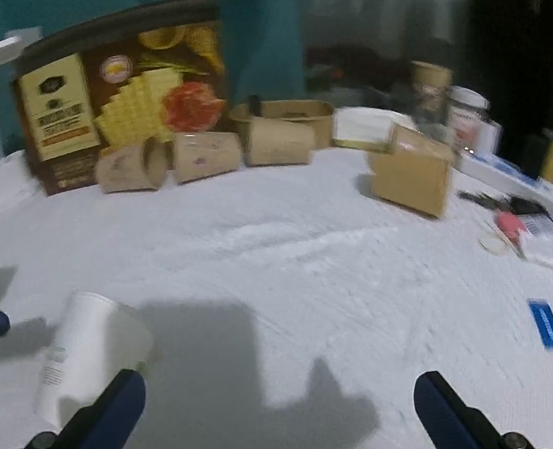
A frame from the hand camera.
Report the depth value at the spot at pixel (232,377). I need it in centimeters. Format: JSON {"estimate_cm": 19.8}
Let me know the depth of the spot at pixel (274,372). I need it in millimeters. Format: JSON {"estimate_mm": 200}
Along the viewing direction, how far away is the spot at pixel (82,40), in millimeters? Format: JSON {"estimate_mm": 340}
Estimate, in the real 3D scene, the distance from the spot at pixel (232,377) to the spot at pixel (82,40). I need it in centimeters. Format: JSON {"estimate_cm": 46.7}
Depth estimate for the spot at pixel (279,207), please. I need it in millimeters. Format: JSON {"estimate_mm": 368}
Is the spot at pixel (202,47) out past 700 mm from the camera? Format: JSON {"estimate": false}
